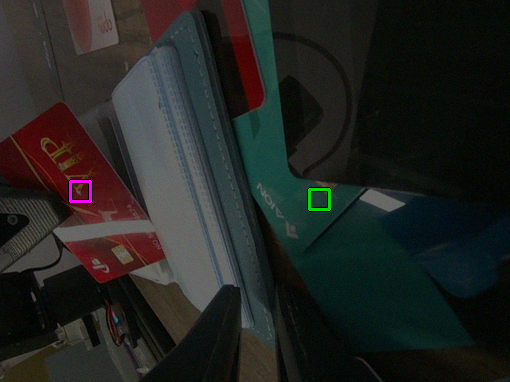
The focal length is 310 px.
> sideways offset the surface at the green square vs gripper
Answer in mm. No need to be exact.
right 13
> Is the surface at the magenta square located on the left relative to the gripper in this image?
yes
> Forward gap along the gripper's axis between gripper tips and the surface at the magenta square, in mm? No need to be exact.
62
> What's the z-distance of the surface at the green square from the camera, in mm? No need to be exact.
70
